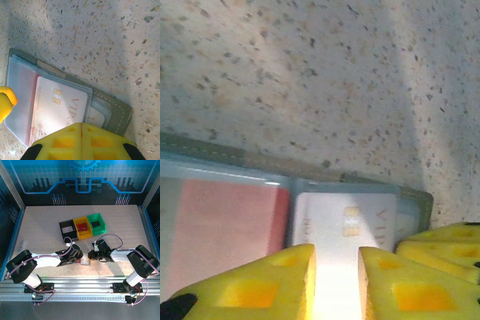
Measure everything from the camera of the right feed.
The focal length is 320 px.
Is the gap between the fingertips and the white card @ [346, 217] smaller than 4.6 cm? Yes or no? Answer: yes
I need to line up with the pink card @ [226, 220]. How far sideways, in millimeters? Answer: left: 35 mm
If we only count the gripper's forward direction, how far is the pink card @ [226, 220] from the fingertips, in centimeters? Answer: roughly 1.2 cm
